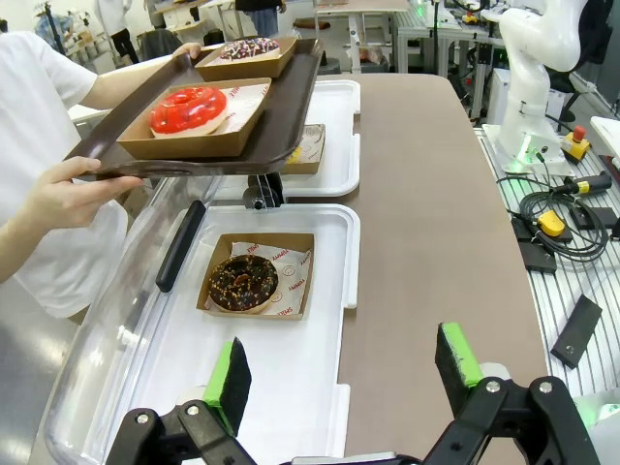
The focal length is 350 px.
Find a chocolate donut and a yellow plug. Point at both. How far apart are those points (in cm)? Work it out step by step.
Chocolate donut: at (244, 281), depth ~ 45.1 cm
Yellow plug: at (549, 222), depth ~ 63.2 cm
Offset across the image ~ 61.1 cm
Depth offset = 63.2 - 45.1 = 18.1 cm
Total distance = sqrt(offset across the image**2 + depth offset**2) = sqrt(61.1**2 + 18.1**2) = 63.7 cm
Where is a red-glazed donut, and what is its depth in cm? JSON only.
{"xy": [195, 110], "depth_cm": 35.1}
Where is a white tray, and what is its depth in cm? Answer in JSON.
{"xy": [334, 104], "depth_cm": 80.9}
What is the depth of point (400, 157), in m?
0.649
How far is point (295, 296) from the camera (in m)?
0.461
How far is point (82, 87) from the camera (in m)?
0.527
